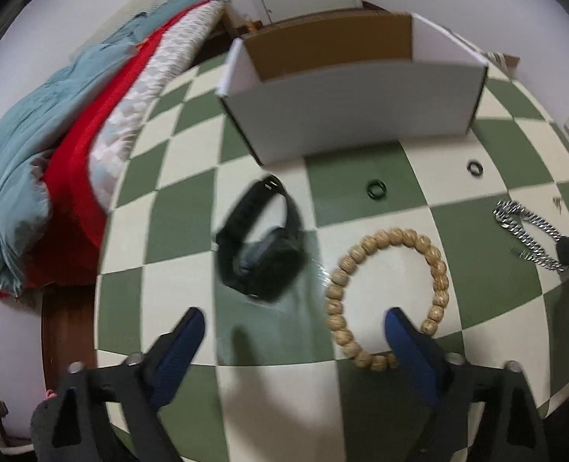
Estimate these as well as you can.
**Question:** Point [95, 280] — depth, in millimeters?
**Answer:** Point [95, 280] sits about 483 millimeters away.

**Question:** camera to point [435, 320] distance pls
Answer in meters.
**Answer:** Somewhere near 0.100 meters.

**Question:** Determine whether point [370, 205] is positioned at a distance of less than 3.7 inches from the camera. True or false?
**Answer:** False.

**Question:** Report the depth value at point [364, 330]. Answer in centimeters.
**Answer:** Its depth is about 11.1 centimeters.

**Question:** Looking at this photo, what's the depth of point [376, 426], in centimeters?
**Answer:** 8.6 centimeters from the camera.

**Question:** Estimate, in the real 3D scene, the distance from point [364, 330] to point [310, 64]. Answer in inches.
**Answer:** About 9.1 inches, straight-line.

